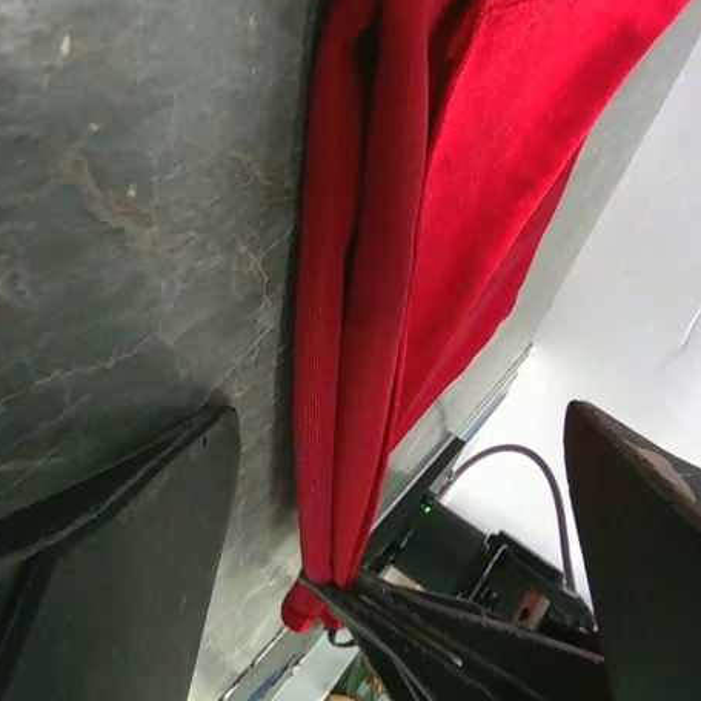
How far off is the red cloth @ x=478, y=54 from the hand's fingertips in centimetres?
Answer:
8.5 centimeters
